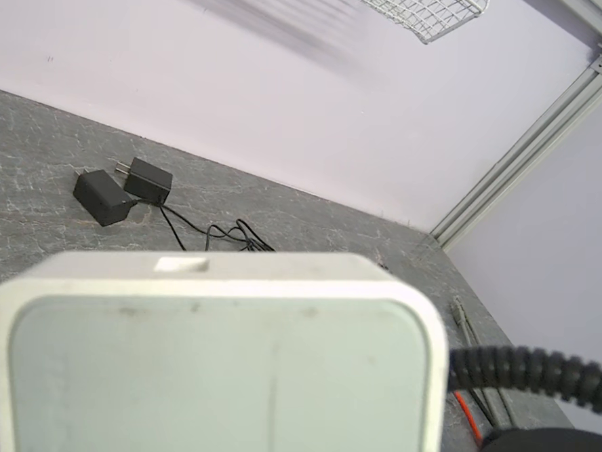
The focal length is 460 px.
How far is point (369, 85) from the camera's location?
735 mm

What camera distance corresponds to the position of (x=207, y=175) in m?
0.625

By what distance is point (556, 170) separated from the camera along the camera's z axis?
905 mm

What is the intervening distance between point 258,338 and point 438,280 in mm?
790

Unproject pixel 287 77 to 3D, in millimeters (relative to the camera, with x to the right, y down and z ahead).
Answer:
(-25, -193, 670)

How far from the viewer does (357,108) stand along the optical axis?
74.9 cm

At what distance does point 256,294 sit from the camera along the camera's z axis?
0.064 m

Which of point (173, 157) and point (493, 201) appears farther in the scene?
point (493, 201)

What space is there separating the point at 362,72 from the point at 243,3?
0.211 metres

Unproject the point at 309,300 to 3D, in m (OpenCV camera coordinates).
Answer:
(0.001, 0.010, 0.066)

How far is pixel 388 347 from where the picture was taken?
6.9 centimetres

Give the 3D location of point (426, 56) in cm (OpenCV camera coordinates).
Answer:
(17.3, -22.9, 74.6)

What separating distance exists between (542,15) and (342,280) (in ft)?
2.751

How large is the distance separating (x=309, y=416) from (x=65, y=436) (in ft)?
0.118

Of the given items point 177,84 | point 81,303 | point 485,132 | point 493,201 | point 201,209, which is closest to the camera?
point 81,303

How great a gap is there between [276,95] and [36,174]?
362 millimetres

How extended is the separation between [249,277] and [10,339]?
0.035 meters

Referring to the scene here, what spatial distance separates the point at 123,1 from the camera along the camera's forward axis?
0.519 metres

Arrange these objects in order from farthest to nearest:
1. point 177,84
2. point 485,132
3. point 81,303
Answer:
point 485,132 > point 177,84 > point 81,303

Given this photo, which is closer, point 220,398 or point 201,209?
point 220,398

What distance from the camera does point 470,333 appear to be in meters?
0.740

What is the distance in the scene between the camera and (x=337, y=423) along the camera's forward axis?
69 millimetres
